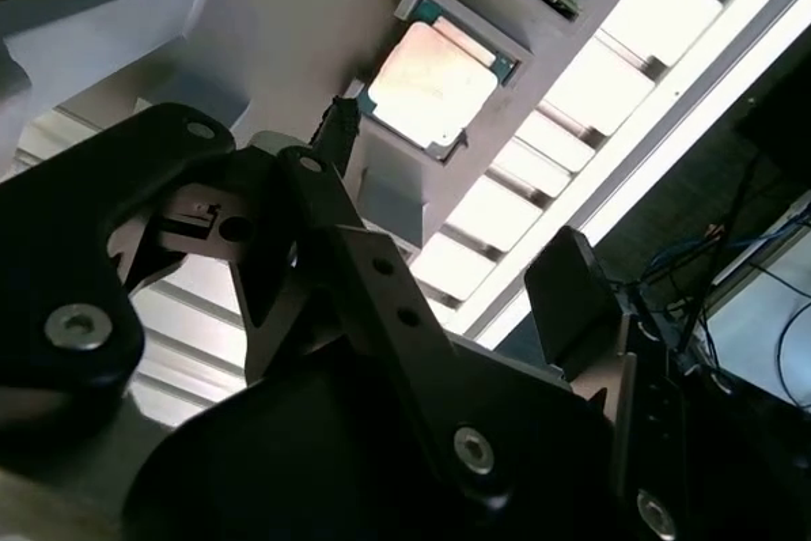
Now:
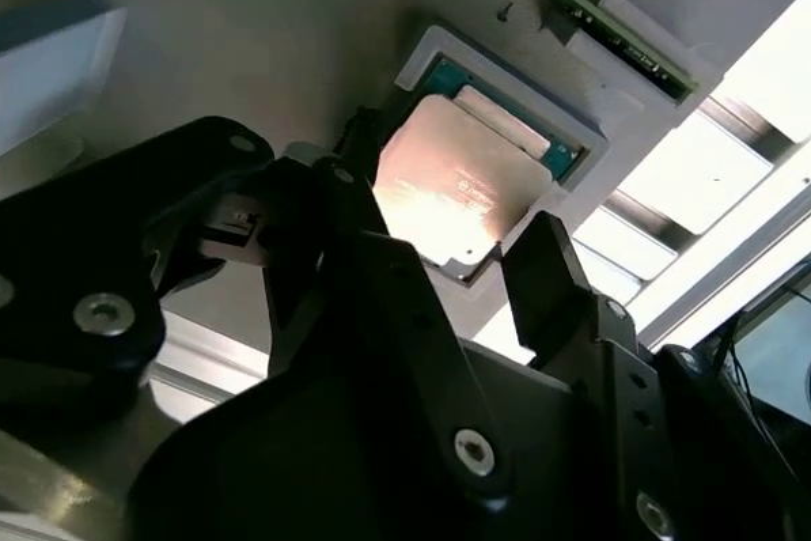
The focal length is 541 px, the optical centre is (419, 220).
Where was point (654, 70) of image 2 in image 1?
[554, 1]
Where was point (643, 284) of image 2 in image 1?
[572, 176]
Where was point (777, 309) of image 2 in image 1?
[746, 285]
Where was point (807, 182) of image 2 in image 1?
[678, 95]
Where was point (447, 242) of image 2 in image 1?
[429, 126]
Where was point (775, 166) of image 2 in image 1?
[655, 84]
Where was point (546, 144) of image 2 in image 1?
[493, 57]
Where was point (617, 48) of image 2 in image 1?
out of view
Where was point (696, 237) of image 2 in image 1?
[607, 137]
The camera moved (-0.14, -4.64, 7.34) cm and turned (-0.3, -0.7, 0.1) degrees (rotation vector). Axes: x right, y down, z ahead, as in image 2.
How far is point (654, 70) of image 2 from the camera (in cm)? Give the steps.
Same point in image 1: (554, 1)
Lens distortion: small
With the camera's turn undone = (554, 1) rotated by (0.3, 0.7, -0.1) degrees = (561, -3)
Shift in x = 561 - 654 = -93 px
Pixels from centre = 561 - 419 = 142 px
Depth = (focal length * move right - pixels from centre * move ahead) / shift = (541 * (-0.14) - 142 * 7.34) / (-93) = (-75.74 - 1042.28) / (-93) = -1118.02 / (-93) = 12.0 cm
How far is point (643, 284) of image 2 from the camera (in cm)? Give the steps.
Same point in image 1: (572, 176)
Lens distortion: small
With the camera's turn undone = (572, 176) rotated by (0.3, 0.7, -0.1) degrees = (579, 173)
Shift in y = 173 - 284 = -111 px
Pixels from centre = 173 - 220 = -47 px
Depth = (focal length * move down - pixels from centre * move ahead) / shift = (541 * (-4.64) - (-47) * 7.34) / (-111) = (-2510.24 - (-344.98)) / (-111) = -2165.26 / (-111) = 19.5 cm
